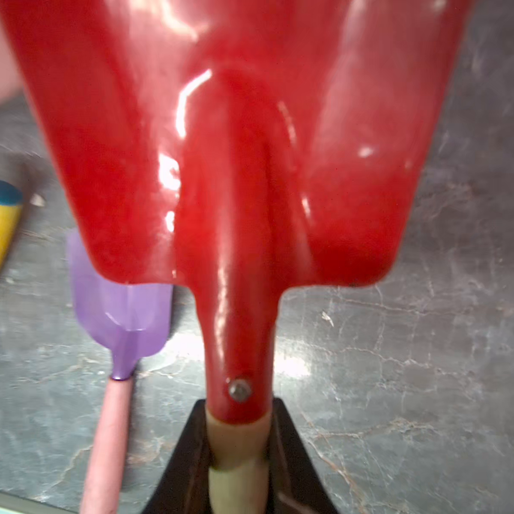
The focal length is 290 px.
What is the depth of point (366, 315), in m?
0.19
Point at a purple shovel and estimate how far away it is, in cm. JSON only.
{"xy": [123, 315], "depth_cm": 20.8}
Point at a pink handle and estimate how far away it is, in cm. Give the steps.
Location: (106, 466)
Opposite edges: (93, 442), (126, 448)
Apparent span = √((126 - 93)² + (448 - 442)²) = 34 px
Physical span ≈ 2.3 cm
Distance from the camera = focal length × physical span / apparent span = 290 × 2.3 / 34 = 19.6 cm
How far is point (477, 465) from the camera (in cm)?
18.9
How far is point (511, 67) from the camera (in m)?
0.16
